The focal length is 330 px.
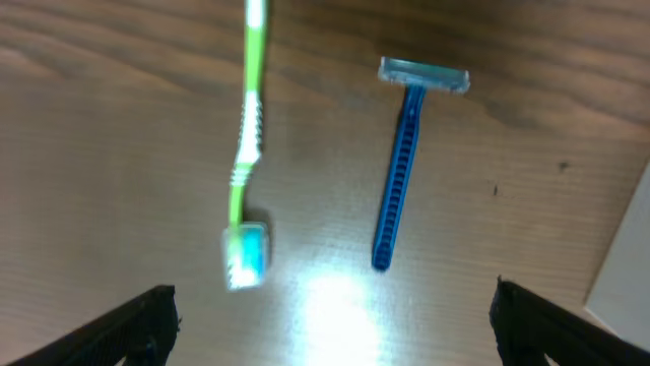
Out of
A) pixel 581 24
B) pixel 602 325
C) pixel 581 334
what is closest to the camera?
pixel 581 334

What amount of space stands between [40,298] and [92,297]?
0.036 meters

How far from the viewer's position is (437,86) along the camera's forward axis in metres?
0.159

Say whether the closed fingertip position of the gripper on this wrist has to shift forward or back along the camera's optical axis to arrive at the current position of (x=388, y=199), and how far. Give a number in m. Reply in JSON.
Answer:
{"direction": "forward", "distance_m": 0.086}

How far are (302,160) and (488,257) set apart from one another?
0.121 meters

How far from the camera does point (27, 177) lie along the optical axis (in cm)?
19.4

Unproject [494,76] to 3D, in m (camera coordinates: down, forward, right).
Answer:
(-0.055, 0.170, 0.086)

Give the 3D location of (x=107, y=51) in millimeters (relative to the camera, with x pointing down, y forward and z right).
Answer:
(-72, 177, -120)

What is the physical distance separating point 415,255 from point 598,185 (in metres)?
0.106

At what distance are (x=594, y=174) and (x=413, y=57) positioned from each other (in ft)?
0.385

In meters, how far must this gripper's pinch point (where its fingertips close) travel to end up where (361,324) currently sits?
0.123

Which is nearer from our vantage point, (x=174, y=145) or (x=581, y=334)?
(x=581, y=334)

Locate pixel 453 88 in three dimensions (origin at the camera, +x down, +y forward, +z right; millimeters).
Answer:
(-46, 160, 61)

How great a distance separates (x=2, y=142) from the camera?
191 millimetres

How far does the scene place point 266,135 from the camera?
182 millimetres

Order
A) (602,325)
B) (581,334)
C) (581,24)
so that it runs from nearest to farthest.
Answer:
(581,334)
(581,24)
(602,325)

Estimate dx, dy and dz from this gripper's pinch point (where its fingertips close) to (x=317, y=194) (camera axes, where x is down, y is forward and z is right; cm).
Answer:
(-2.7, 9.3, -0.5)

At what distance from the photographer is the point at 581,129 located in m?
0.173

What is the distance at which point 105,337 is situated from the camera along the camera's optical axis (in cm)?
7.0

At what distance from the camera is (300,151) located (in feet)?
0.601

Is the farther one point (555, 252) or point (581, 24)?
point (555, 252)

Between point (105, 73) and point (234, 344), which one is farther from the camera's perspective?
point (234, 344)

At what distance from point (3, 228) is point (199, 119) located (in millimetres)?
145

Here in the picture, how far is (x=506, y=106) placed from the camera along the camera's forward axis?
17.3 centimetres

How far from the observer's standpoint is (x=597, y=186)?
0.586 ft

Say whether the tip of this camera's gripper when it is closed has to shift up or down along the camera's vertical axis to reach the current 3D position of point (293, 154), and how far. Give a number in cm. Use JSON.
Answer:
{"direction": "up", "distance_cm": 5.0}

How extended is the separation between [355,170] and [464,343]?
128mm
